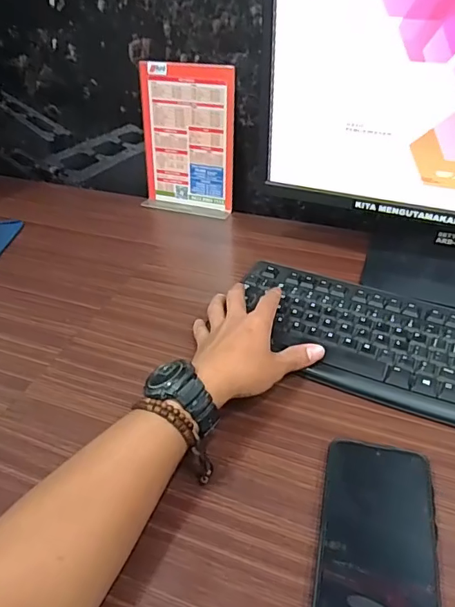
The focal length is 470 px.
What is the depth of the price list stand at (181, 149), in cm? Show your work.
Opposite edges: (188, 63), (184, 213)
Actual size ≈ 23.1 cm
Apparent size = sqrt((188 - 184)^2 + (213 - 63)^2) = 150 px
Distance from the camera = focal length * actual size / apparent size = 470 * 23.1 / 150 = 72.4 cm
